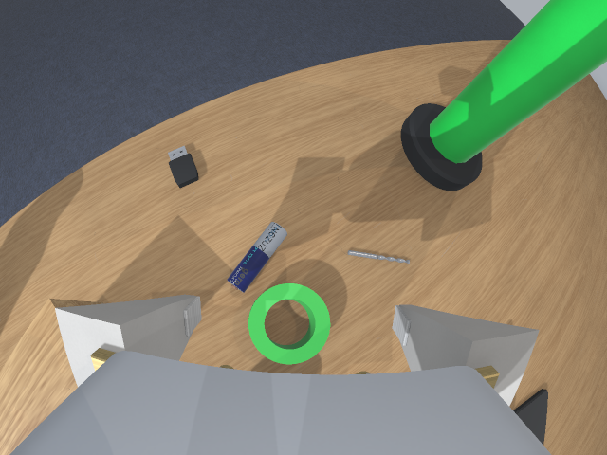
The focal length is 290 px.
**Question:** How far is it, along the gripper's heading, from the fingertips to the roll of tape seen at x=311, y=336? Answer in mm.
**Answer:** 31 mm.

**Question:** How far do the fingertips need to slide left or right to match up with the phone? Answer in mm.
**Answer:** Right: 260 mm.

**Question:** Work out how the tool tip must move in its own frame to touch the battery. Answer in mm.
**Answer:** Left: 26 mm / up: 19 mm / forward: 47 mm.

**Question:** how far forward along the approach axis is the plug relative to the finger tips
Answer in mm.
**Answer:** 68 mm.

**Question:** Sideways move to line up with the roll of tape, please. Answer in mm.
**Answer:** Right: 8 mm.

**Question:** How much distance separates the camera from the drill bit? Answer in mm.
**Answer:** 208 mm.

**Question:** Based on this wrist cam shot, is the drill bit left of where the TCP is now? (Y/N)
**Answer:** N.

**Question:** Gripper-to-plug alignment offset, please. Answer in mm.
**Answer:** Left: 85 mm / up: 80 mm.

